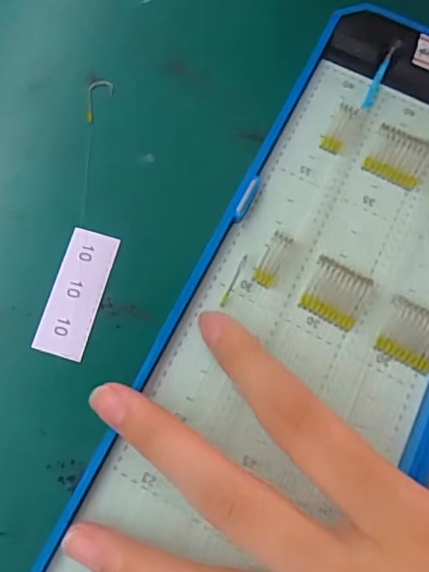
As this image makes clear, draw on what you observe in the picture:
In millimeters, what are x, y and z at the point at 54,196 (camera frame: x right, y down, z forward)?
(-62, -35, 204)

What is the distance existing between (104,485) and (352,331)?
0.319ft

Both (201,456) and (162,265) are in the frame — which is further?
(162,265)

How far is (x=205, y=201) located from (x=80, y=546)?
12.0cm

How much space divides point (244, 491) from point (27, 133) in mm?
152

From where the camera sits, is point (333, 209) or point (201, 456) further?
point (333, 209)

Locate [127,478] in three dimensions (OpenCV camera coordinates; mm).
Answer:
(-29, 60, 184)

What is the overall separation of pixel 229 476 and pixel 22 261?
102mm

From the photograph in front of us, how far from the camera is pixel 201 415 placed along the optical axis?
0.190 meters

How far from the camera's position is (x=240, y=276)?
20.1 cm

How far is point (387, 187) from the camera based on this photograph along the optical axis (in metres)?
0.214

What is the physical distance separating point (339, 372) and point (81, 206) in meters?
0.109

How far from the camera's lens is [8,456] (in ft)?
0.607

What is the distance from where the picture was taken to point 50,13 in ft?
0.725

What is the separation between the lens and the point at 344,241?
20.8 cm

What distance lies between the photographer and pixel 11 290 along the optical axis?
0.194m

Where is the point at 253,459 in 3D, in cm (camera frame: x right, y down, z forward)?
(1.1, 5.4, 19.0)

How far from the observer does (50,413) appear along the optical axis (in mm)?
189

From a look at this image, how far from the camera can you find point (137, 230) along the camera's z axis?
205 mm
